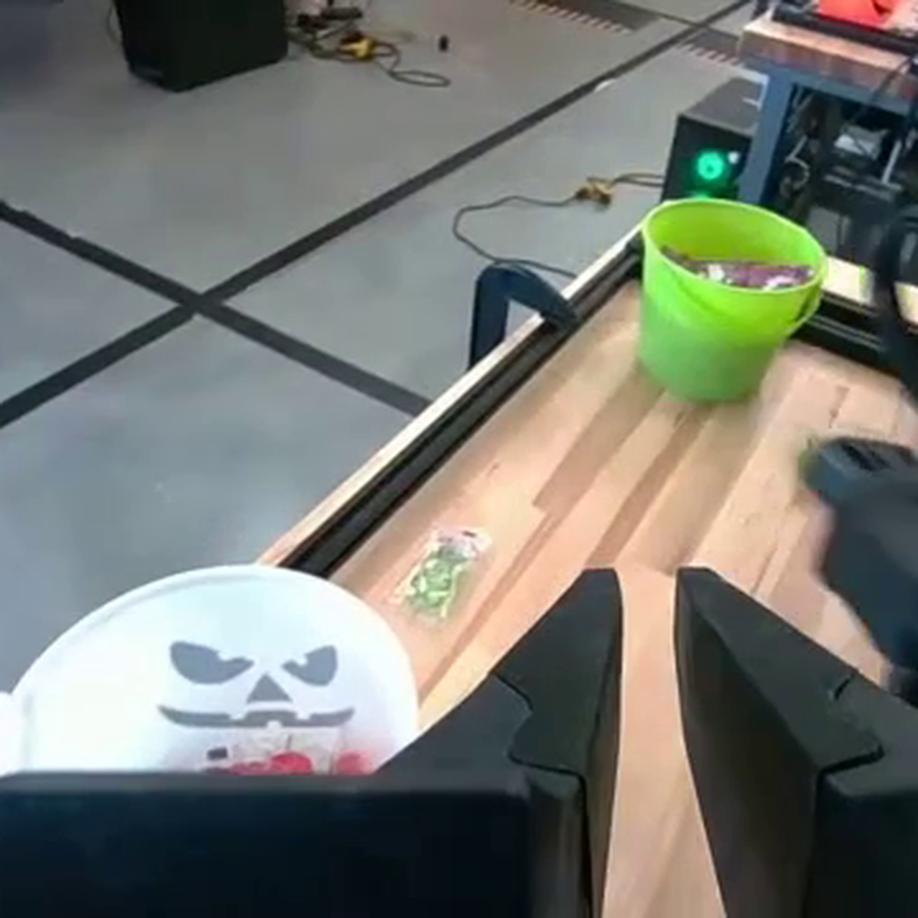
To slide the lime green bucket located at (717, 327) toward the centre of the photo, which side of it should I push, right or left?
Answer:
right
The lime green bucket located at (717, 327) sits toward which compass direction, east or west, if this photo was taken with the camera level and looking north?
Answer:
east
